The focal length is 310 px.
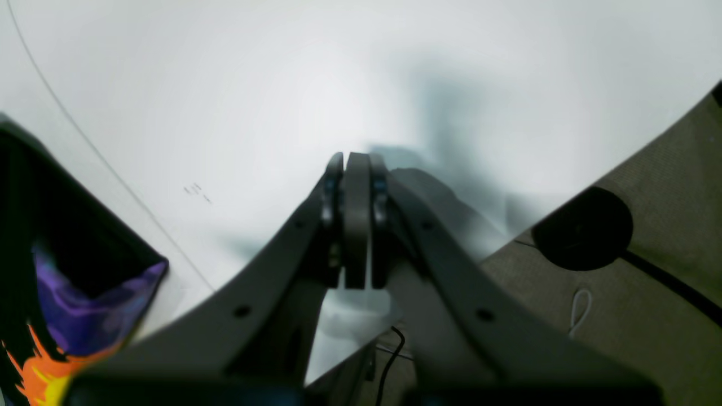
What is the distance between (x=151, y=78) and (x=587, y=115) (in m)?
0.22

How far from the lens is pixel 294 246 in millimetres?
77

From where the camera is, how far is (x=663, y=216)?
72.9 cm

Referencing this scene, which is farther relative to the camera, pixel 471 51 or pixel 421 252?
pixel 471 51

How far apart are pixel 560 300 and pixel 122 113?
97.4cm

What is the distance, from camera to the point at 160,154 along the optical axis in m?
0.18

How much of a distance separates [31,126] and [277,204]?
0.18 m

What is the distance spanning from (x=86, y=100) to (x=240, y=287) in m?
0.20

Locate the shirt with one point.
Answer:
(84, 304)

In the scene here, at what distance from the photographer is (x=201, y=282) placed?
189 mm

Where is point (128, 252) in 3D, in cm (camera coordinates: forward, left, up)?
(19.3, 14.7, -3.1)

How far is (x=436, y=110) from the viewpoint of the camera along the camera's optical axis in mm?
143

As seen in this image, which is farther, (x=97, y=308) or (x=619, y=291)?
(x=619, y=291)

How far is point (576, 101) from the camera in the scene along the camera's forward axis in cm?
13.1

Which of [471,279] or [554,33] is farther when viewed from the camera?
[554,33]

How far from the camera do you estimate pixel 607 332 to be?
80.4cm

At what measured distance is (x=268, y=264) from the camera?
7.1cm

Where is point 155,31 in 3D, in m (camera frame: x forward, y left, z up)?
(0.167, 0.112, 0.093)
